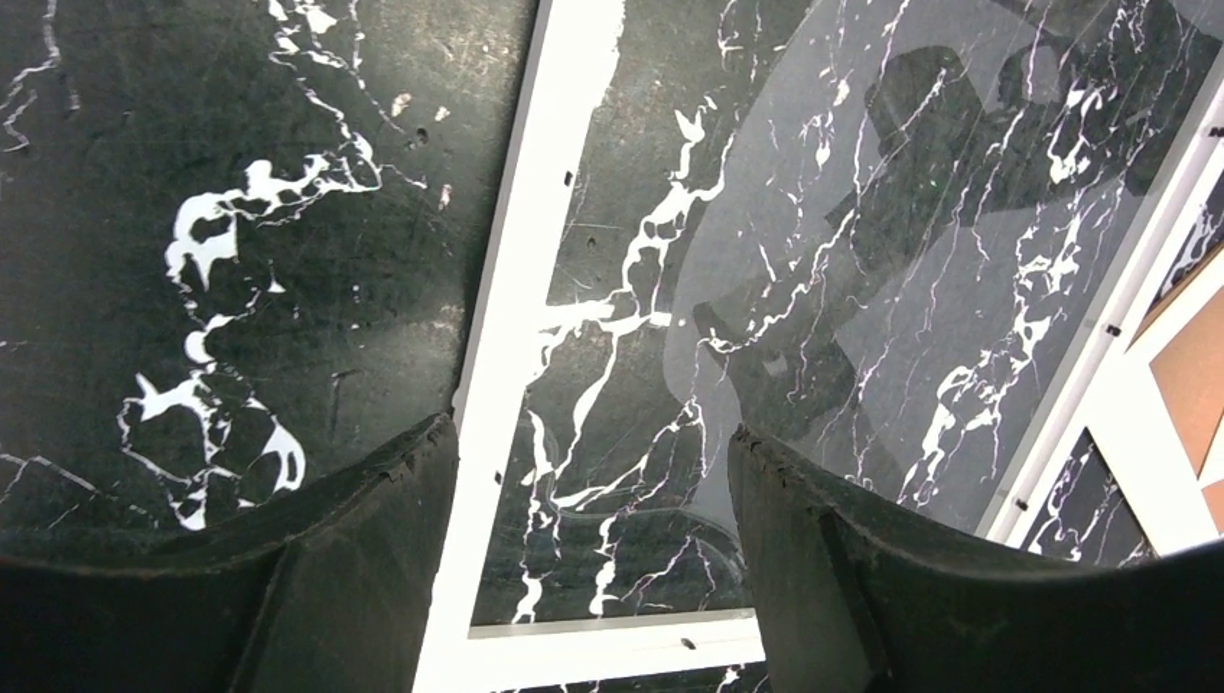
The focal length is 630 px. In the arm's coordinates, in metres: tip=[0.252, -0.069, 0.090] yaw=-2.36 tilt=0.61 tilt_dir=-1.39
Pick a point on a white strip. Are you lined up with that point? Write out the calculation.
White strip: pixel (1191, 166)
Where the gripper would land if lowered vertically: (521, 336)
Gap right in the image ≈ 0.346 m
Gap up in the image ≈ 0.042 m
Image right, in the arm's axes = (cos(yaw), sin(yaw)) = (cos(-2.36), sin(-2.36)) = (-0.710, -0.704)
Image up, in the arm's axes = (-sin(yaw), cos(yaw)) = (0.704, -0.710)
Move = gap right · image right + gap up · image up = 0.346 · (-0.710, -0.704) + 0.042 · (0.704, -0.710) = (-0.216, -0.273) m
New position = tip + move = (0.252, -0.069) + (-0.216, -0.273) = (0.036, -0.342) m
Length of the move = √((-0.216)² + (-0.273)²) = 0.348 m
Lined up (within 0.02 m)? 0.348 ≥ 0.02, so no
